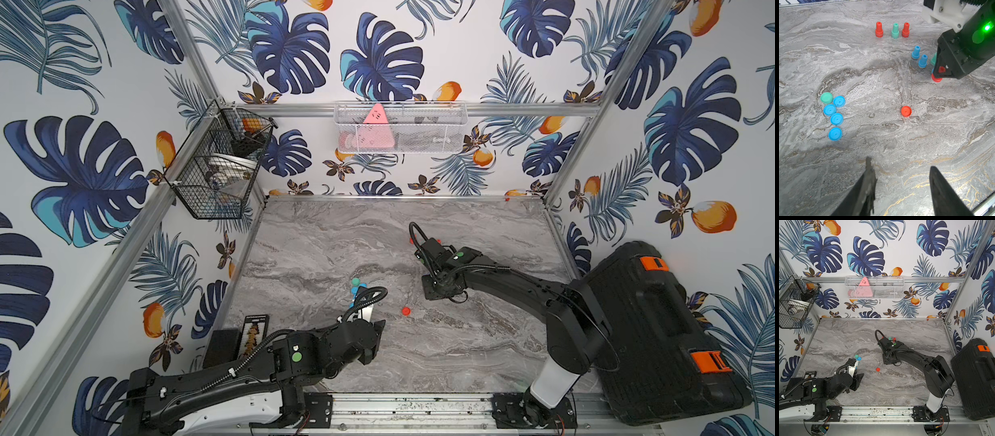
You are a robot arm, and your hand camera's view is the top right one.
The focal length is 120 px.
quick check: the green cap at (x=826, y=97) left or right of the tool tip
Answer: I'd say left.
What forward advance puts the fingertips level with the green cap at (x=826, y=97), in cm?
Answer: Around 20.5 cm forward.
